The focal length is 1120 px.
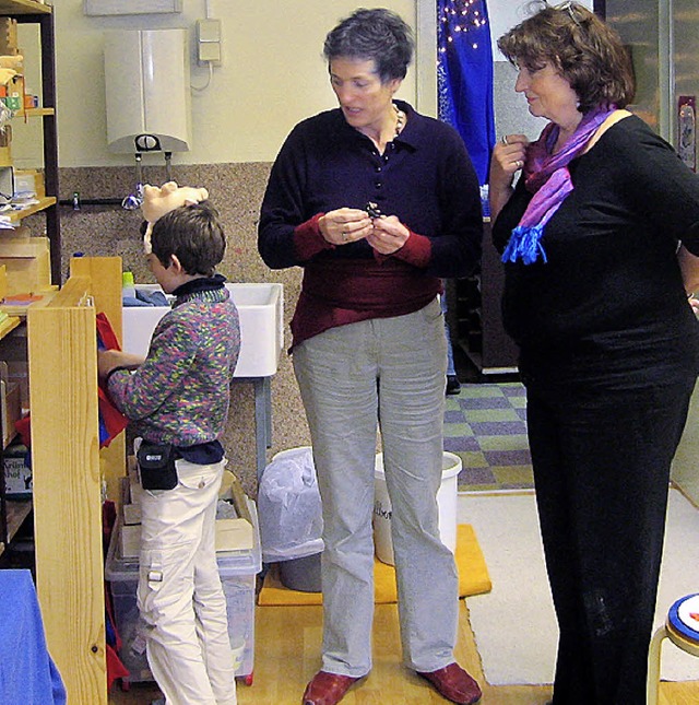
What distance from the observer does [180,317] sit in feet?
7.19

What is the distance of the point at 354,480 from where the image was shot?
2477mm

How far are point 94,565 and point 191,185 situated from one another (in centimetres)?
155

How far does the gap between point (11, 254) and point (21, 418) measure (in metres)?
0.38

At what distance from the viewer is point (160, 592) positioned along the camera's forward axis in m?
2.28

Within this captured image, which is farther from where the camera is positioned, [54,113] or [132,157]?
[132,157]

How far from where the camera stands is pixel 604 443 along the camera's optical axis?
2.10 m

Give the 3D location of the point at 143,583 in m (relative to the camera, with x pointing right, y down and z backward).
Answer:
(-0.42, 0.47, -2.30)

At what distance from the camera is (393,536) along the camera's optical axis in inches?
100

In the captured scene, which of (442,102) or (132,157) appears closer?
(132,157)

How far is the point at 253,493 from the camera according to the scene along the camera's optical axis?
3.46 meters

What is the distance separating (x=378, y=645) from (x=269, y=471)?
0.65 metres

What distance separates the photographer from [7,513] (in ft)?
8.11

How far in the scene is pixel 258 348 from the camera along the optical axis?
2938 millimetres

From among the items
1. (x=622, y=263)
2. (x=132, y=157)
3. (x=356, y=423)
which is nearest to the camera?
(x=622, y=263)

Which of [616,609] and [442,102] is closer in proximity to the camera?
[616,609]

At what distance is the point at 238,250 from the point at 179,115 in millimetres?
443

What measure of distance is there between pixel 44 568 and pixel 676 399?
1220 mm

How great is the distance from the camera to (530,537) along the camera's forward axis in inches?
141

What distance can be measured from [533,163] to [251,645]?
1307 mm

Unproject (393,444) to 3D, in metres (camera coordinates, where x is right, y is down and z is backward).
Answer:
(0.10, 0.20, -2.46)

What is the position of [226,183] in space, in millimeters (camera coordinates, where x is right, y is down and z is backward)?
(-368, -508, -3371)

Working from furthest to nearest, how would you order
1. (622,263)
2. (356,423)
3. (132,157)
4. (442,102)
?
(442,102) → (132,157) → (356,423) → (622,263)
